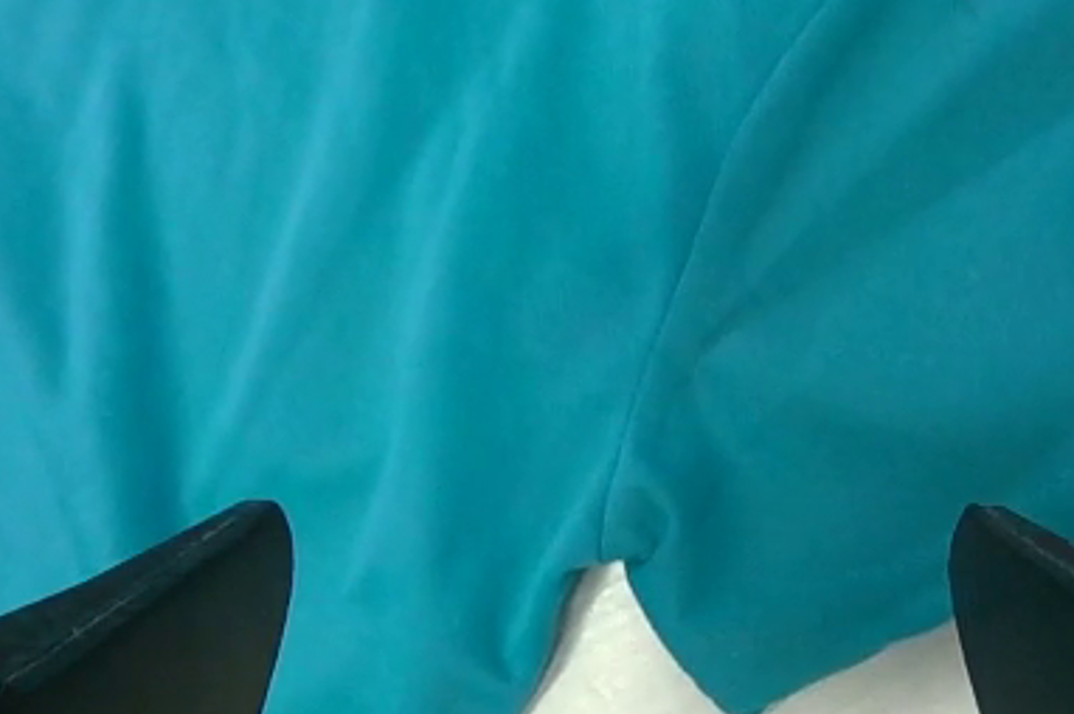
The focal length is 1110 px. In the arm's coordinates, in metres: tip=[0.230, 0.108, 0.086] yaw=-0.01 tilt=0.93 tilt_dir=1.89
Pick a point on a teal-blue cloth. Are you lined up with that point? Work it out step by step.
Teal-blue cloth: at (535, 141)
Spot straight below the gripper: (773, 465)
Gap right in the picture ≈ -0.056 m
Gap up in the picture ≈ 0.071 m
Picture right, in the arm's axes = (cos(yaw), sin(yaw)) = (cos(-0.01), sin(-0.01)) = (1.000, -0.010)
Picture up, in the arm's axes = (-sin(yaw), cos(yaw)) = (0.010, 1.000)
Move = gap right × picture right + gap up × picture up = -0.056 × (1.000, -0.010) + 0.071 × (0.010, 1.000) = (-0.055, 0.072) m
New position = tip + move = (0.230, 0.108) + (-0.055, 0.072) = (0.175, 0.180) m
Length of the move = √((-0.055)² + 0.072²) = 0.091 m
Lined up (within 0.02 m)? 0.091 ≥ 0.02, so no
